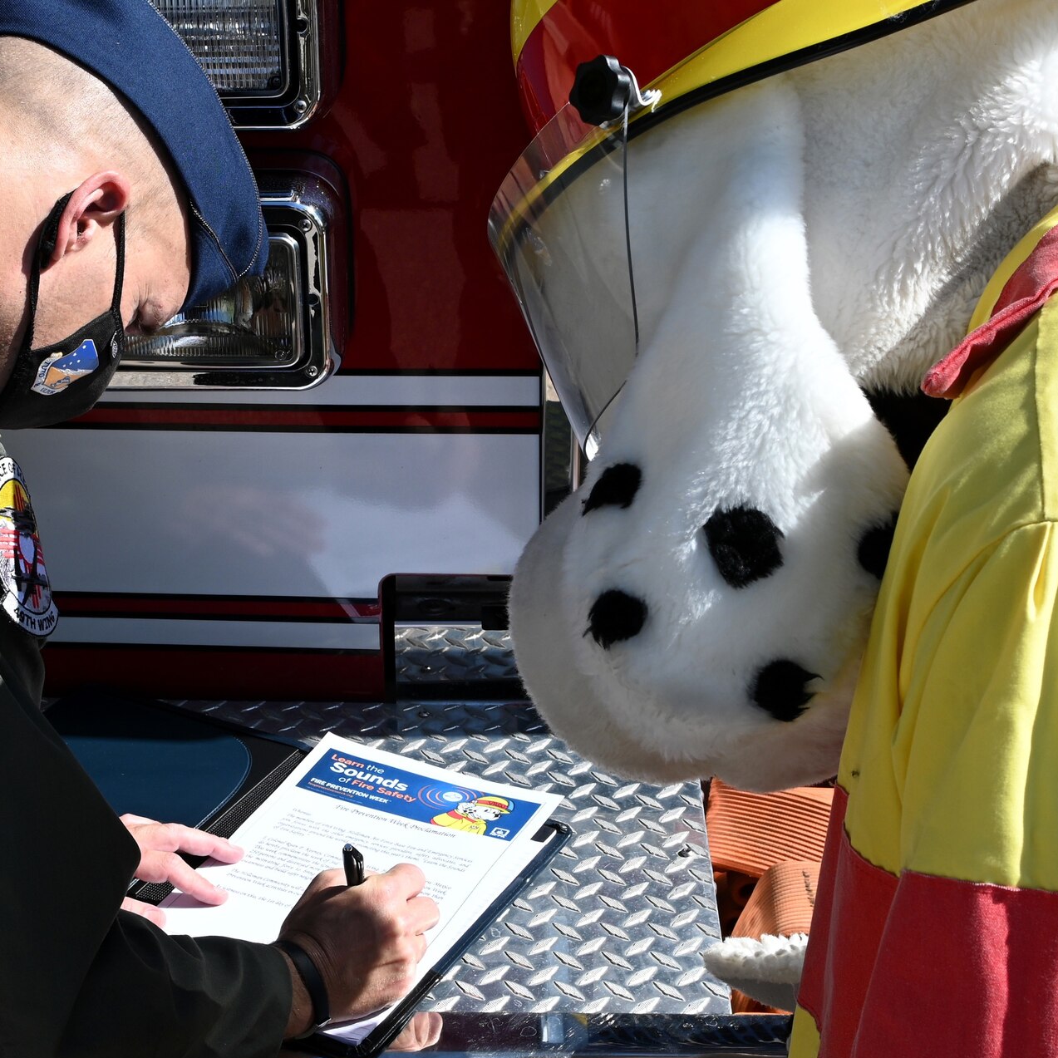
> The spot at pixel (791, 517) or the clipboard at pixel (241, 802): which one is farther away from the camera?
clipboard at pixel (241, 802)
> The white paper document or the clear face shield: which one is farther away from the camera?
white paper document
> How far into the scene is the black face mask, counting from the camera (meters)?
1.51
> Find the distance between the diamond plate bumper and the camera. Use meters.
1.52
> What's the range from the camera to the spot at pixel (330, 192) (meters)?
1.68
> Please tell me the depth of the spot at pixel (392, 105) as seen from the camera. Use meters.
1.67
> What distance separates the spot at pixel (621, 838) from the camera (meters)?
1.70
